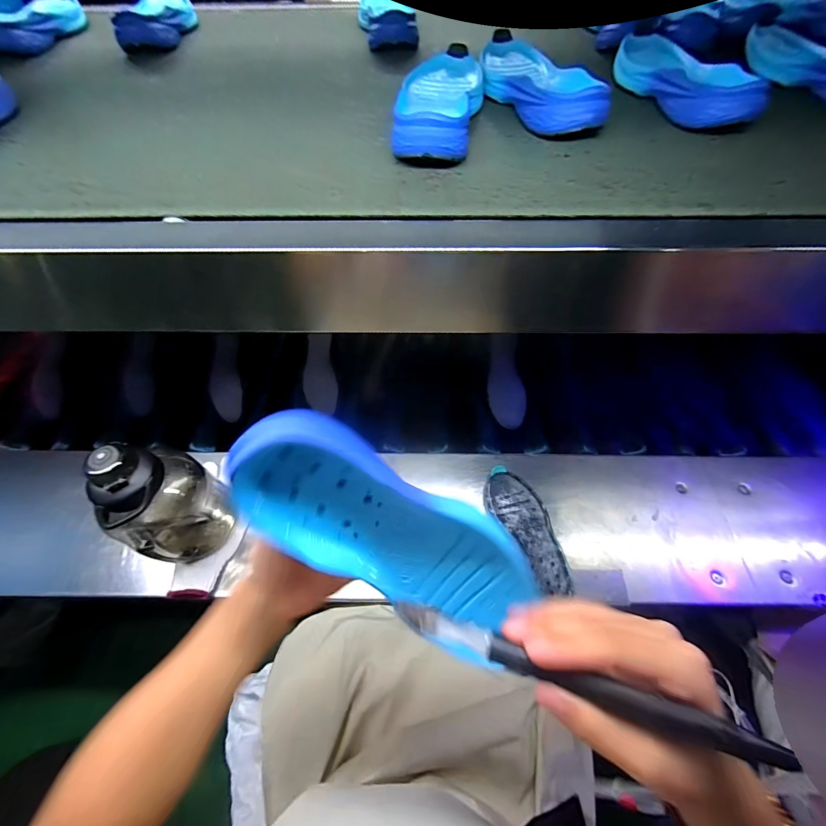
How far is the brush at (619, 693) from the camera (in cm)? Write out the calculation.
Edges: (401, 619), (800, 767)
Real span parallel to the image plane: about 21.0 cm
Span in pixels = sqrt((800 - 401)^2 + (767 - 619)^2) = 426 px
Focal length: about 360 px
Distance = focal length * real span / span in pixels = 360 * 21.0 / 426 = 17.7 cm
